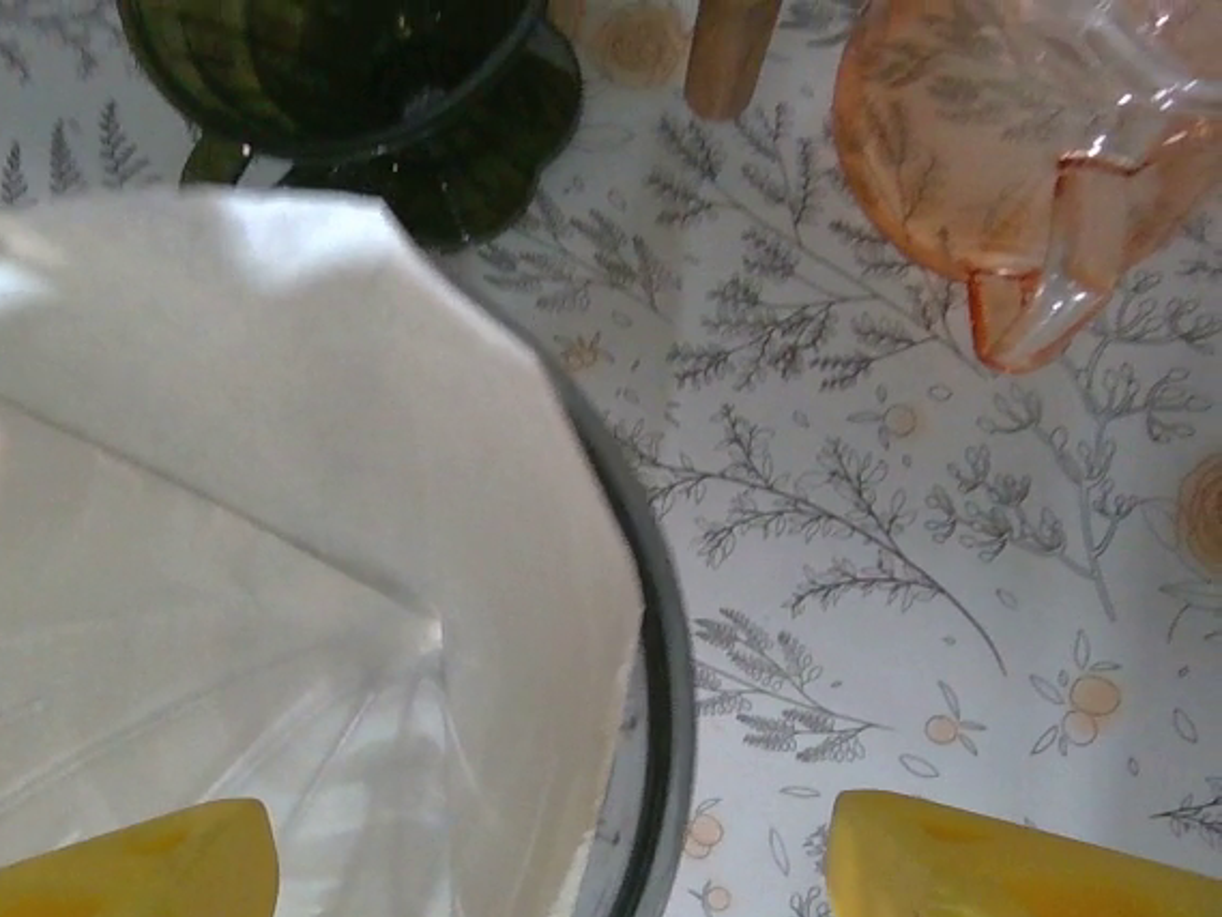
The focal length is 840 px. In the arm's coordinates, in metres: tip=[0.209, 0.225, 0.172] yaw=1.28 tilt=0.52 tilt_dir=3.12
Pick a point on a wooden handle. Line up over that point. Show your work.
Wooden handle: pixel (733, 33)
Spot straight below the gripper: (625, 665)
Error right in the picture ≈ 0.032 m
Error up in the picture ≈ 0.157 m
Picture right, in the arm's axes = (cos(yaw), sin(yaw)) = (cos(1.28), sin(1.28)) = (0.287, 0.958)
Picture up, in the arm's axes = (-sin(yaw), cos(yaw)) = (-0.958, 0.287)
Move = error right × picture right + error up × picture up = 0.032 × (0.287, 0.958) + 0.157 × (-0.958, 0.287) = (-0.141, 0.076) m
Target = tip + move = (0.209, 0.225) + (-0.141, 0.076) = (0.068, 0.301) m
Length of the move = √((-0.141)² + 0.076²) = 0.160 m
Lined up already (within 0.02 m)? 0.160 ≥ 0.02, so no
